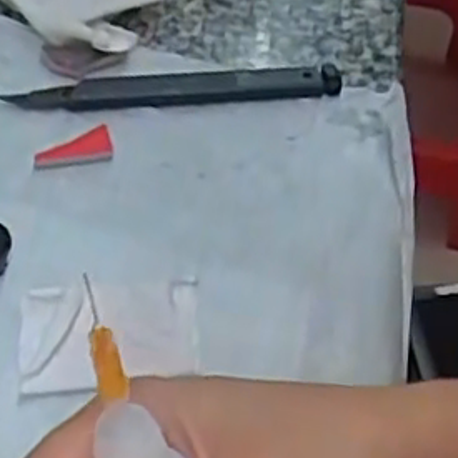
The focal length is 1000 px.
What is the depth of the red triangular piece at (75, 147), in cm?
41.7
